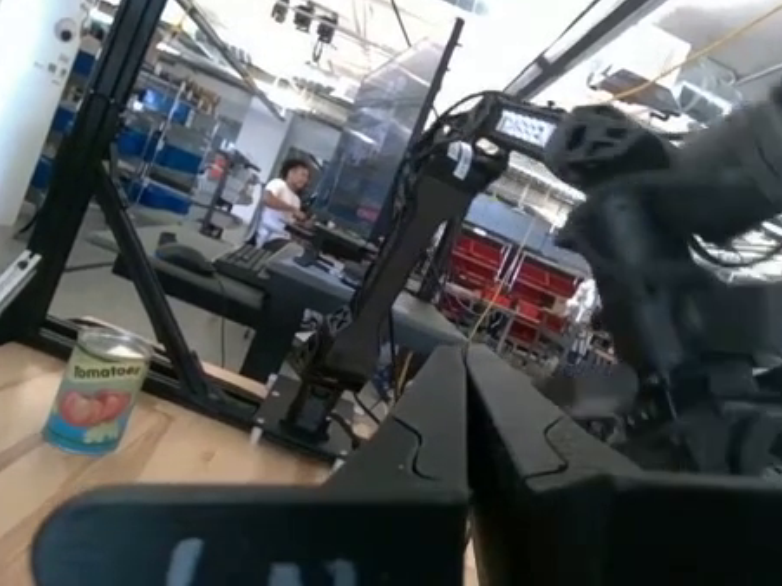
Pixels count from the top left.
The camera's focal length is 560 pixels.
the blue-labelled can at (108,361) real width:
0.064 metres
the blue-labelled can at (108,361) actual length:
0.113 metres
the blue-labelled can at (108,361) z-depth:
0.501 metres
